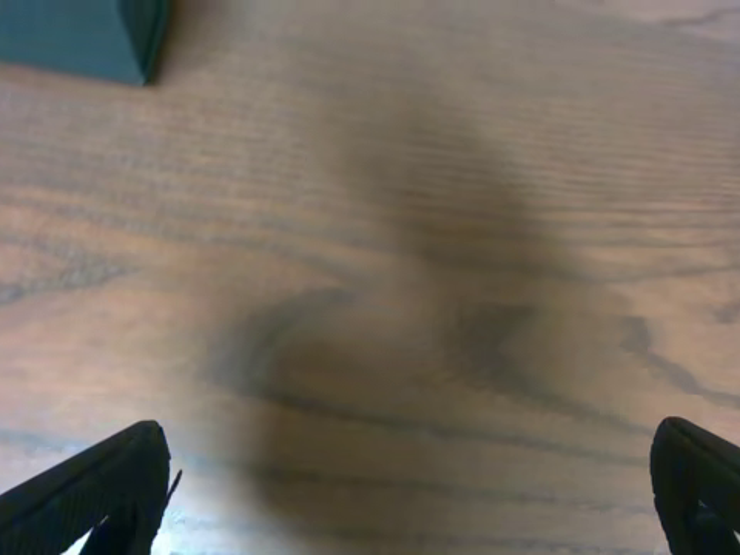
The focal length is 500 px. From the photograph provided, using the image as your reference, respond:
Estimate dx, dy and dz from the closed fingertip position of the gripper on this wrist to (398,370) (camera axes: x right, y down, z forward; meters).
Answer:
(0.005, 0.002, 0.098)

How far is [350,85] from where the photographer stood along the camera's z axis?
229mm

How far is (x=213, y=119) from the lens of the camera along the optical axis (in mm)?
212

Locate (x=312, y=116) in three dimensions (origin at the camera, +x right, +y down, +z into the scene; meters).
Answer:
(-0.025, -0.071, 0.221)

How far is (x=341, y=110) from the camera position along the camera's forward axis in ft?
0.736

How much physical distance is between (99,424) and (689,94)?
1.060 ft

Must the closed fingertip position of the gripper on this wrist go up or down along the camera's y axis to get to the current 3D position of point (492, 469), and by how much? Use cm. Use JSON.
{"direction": "down", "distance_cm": 3.9}

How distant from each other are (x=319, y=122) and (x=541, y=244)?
0.113 metres

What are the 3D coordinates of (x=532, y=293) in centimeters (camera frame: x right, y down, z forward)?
(7.1, 0.7, 21.3)

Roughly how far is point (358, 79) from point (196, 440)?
16.6 cm

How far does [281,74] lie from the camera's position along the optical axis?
225 millimetres

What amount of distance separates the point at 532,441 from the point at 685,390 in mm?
78

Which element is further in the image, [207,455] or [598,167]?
[598,167]

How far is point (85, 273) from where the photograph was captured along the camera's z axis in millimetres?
185

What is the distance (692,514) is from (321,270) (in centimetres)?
14.9

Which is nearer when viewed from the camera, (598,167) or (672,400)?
(672,400)

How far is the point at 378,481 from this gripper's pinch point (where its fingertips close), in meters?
0.094

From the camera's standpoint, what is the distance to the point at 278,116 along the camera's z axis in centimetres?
21.8

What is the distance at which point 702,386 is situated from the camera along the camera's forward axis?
0.699ft

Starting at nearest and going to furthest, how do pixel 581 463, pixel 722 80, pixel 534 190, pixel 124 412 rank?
pixel 124 412
pixel 581 463
pixel 534 190
pixel 722 80

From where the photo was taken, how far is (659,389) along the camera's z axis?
8.23 inches

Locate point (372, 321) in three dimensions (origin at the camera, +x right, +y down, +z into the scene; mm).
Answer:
(1, 17, 198)

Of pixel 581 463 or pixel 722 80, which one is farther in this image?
pixel 722 80

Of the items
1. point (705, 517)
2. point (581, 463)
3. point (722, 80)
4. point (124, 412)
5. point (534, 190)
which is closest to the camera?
point (705, 517)

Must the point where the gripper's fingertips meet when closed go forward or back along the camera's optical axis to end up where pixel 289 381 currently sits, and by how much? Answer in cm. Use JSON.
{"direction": "forward", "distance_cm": 9.1}

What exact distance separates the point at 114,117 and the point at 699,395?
0.274m

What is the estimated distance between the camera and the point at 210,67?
22.0cm
